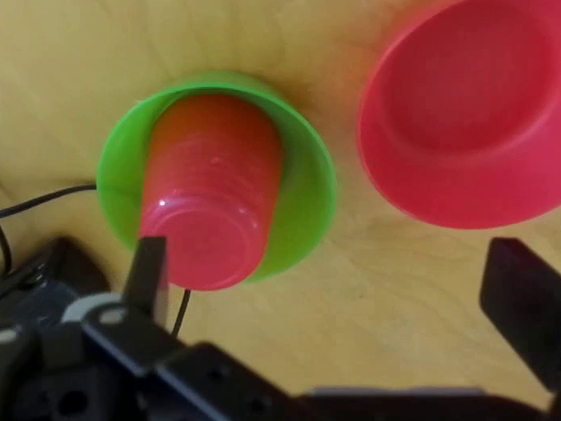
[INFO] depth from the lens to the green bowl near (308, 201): 12.3 in
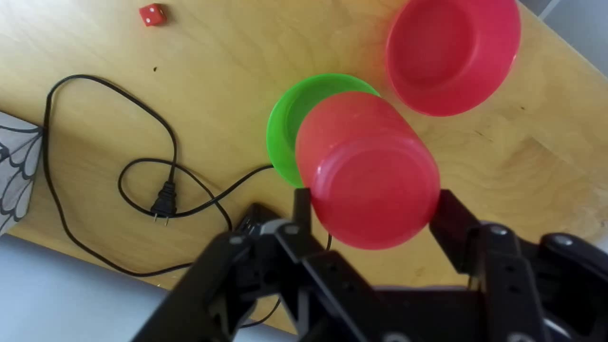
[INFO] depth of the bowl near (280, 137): 12.8 in
